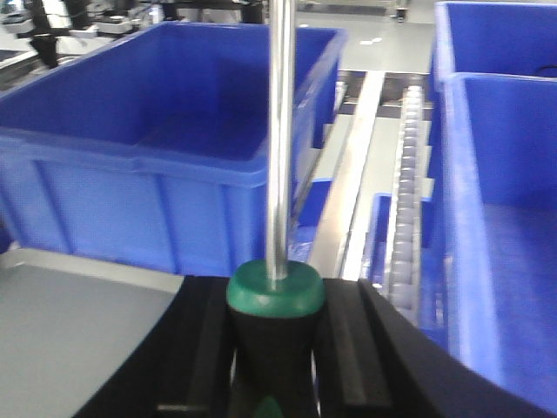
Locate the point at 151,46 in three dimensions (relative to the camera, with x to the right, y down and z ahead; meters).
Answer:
(-0.224, -0.262, 0.768)

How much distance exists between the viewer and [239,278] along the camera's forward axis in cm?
10.6

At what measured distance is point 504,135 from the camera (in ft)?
1.669

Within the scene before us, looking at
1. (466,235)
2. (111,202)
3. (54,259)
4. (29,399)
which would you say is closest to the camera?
(466,235)

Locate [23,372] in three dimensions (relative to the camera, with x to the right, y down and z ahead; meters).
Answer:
(-0.232, 0.162, 0.396)

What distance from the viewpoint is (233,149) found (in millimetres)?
741

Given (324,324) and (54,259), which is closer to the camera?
(324,324)

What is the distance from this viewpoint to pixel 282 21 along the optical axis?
0.098 metres

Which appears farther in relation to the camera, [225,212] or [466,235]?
[225,212]

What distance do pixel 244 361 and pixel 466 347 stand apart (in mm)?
160

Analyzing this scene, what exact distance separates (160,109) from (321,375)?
780mm

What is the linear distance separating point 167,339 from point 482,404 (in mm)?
57

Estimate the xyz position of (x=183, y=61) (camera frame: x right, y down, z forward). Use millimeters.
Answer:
(-181, -254, 824)

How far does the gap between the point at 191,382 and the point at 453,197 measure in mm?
276

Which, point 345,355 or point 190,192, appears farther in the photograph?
point 190,192

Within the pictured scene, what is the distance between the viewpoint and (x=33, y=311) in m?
0.455

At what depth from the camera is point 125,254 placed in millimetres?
485

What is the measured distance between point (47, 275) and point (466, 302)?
0.450 metres

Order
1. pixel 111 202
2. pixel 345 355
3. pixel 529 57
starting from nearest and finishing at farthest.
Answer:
pixel 345 355 < pixel 111 202 < pixel 529 57

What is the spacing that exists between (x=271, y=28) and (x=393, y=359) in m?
0.077

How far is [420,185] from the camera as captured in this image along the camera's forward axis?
0.642 m

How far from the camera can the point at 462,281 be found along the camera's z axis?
0.822 feet

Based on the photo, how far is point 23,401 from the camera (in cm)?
37.2
